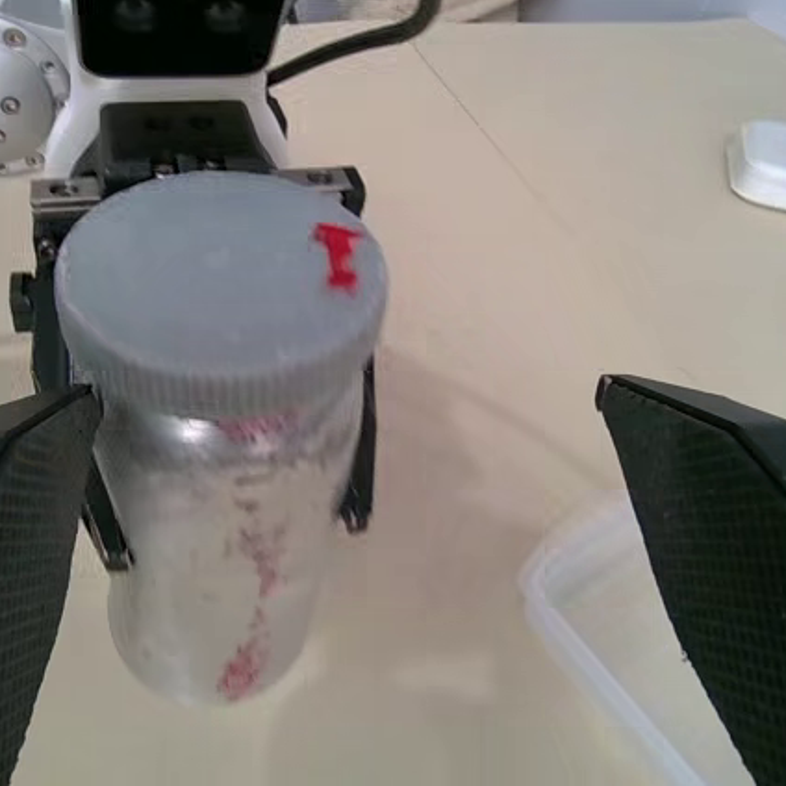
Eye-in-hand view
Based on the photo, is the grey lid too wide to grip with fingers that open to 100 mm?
no
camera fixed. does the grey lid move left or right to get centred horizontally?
right
